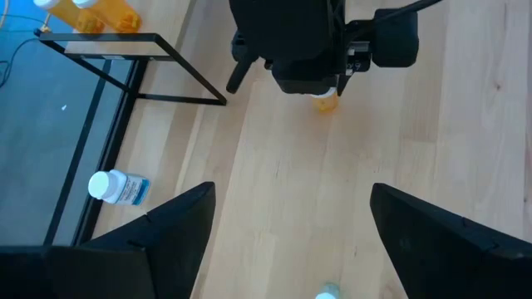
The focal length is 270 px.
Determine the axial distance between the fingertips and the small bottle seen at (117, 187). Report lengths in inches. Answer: I'd say 10.7 inches.
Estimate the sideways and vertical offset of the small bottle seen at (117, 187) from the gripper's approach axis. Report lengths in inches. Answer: It's 9.6 inches to the left and 5.4 inches down.
